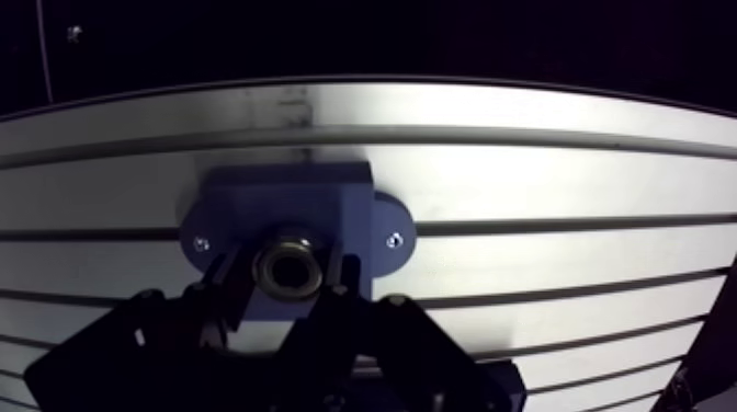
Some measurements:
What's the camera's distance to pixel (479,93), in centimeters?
Approximately 18.1 centimeters
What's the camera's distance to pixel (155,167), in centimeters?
Approximately 19.0 centimeters
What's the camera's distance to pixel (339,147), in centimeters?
Approximately 19.0 centimeters
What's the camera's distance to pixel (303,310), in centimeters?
Approximately 19.7 centimeters
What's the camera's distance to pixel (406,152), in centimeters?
Approximately 19.3 centimeters
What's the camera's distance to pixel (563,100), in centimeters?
Approximately 18.3 centimeters
